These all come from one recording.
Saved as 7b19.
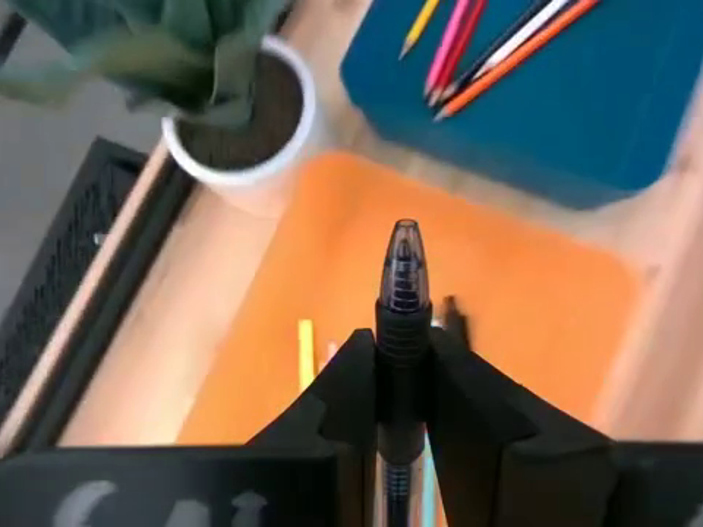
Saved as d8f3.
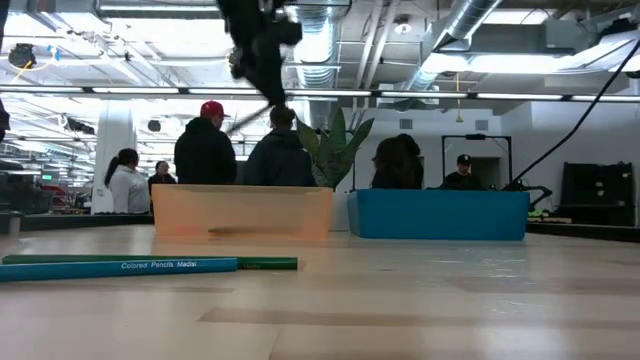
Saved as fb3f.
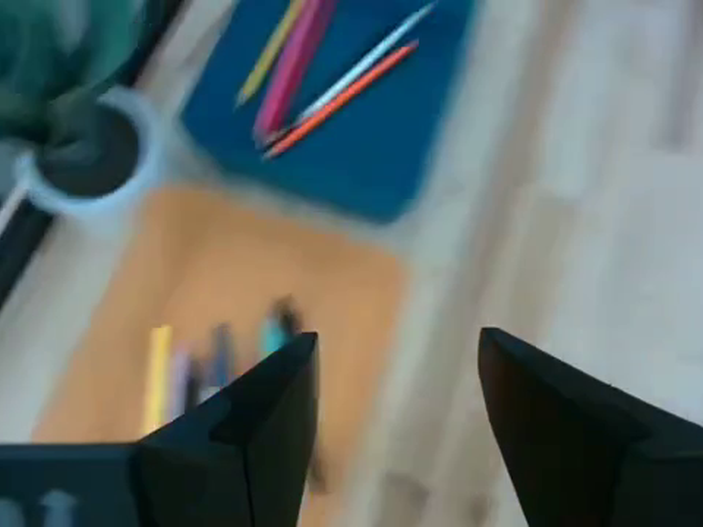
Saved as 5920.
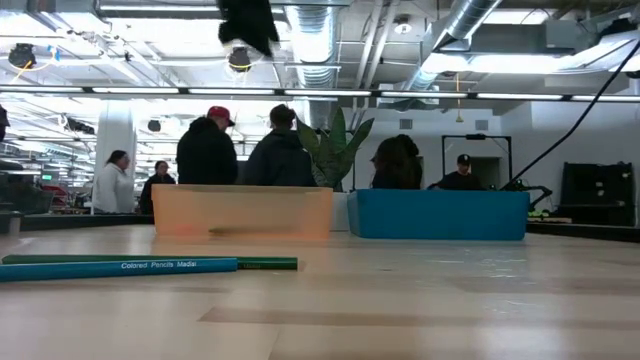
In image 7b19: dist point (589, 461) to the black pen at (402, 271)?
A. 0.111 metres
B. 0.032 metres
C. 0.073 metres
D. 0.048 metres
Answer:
D
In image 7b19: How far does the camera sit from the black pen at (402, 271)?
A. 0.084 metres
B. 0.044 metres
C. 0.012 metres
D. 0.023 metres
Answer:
A
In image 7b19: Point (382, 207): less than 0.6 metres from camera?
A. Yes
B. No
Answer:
A
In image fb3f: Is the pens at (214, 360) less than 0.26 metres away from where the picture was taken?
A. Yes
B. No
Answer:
B
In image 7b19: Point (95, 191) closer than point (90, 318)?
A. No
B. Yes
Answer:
A
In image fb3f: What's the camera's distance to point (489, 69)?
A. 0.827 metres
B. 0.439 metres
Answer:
B
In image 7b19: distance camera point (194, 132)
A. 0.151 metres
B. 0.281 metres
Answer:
B
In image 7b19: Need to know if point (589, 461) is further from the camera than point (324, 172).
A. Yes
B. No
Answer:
B
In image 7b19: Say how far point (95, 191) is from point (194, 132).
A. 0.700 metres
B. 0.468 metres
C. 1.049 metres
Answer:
B
